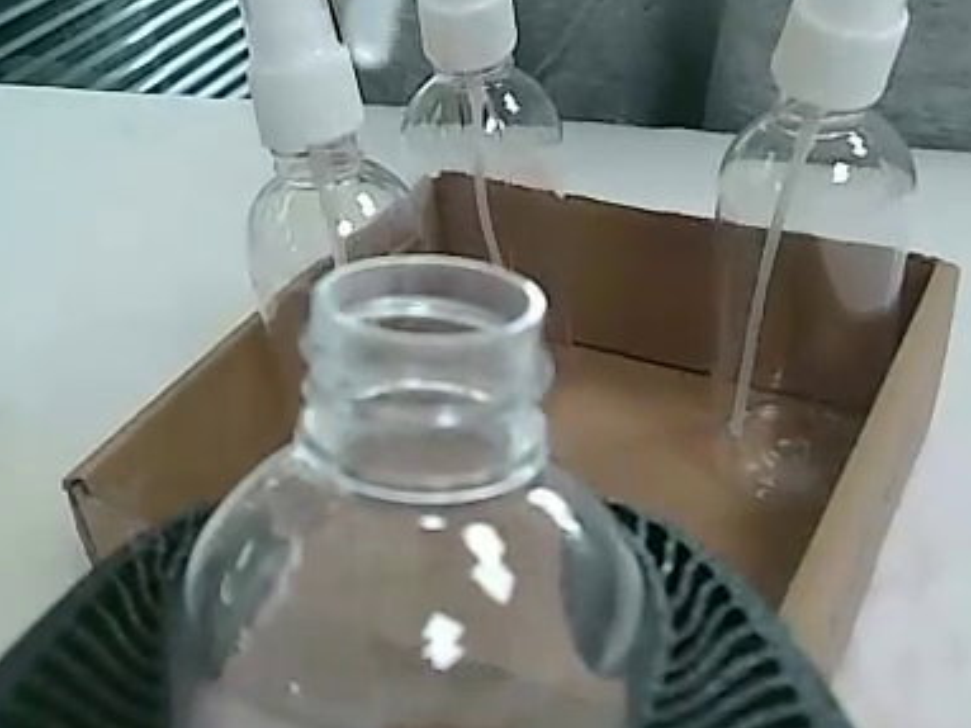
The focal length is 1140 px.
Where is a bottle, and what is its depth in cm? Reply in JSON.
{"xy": [424, 630], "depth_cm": 9.8}
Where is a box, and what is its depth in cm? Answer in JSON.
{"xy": [632, 402], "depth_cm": 33.7}
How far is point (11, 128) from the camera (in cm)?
56.1
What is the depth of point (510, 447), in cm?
9.8
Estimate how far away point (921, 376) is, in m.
0.268
